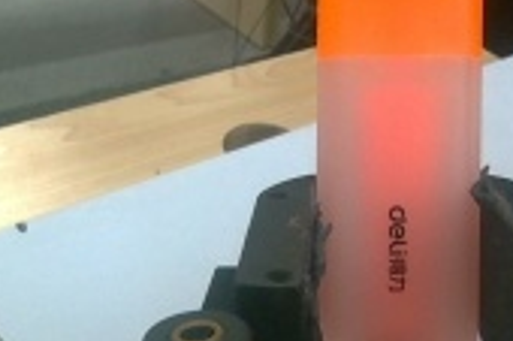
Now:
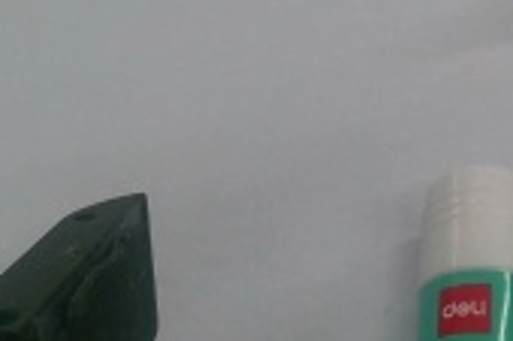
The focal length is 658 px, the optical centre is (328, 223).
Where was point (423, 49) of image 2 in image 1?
out of view
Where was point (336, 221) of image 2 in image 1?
out of view
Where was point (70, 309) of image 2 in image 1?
on the gripper
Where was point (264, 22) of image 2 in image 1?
out of view
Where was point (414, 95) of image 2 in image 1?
out of view
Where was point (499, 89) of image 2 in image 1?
out of view
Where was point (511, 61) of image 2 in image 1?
out of view
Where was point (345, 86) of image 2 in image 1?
out of view
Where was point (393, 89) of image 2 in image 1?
out of view
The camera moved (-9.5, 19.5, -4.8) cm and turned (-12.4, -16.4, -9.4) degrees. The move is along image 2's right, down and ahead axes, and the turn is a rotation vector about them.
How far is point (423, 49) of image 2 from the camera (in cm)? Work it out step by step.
Match in image 1: out of view, so can't triangulate
Estimated depth: about 19.6 cm
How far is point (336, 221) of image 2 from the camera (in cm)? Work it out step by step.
Match in image 1: out of view, so can't triangulate
Estimated depth: about 15.7 cm
